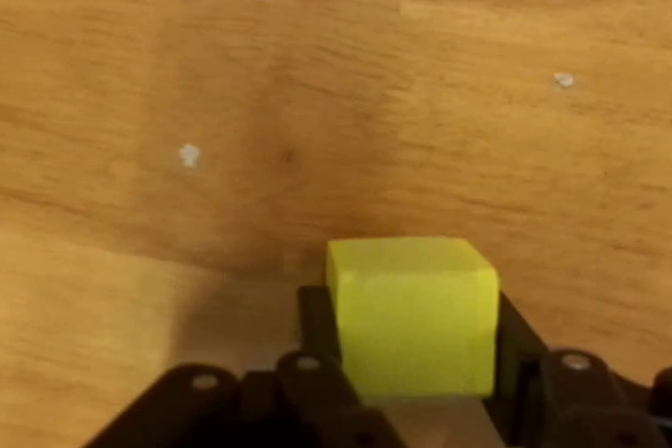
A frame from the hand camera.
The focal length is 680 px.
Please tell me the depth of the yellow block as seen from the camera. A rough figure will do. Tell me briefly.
Somewhere near 146 mm.
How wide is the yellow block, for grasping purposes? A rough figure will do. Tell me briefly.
35 mm or so.
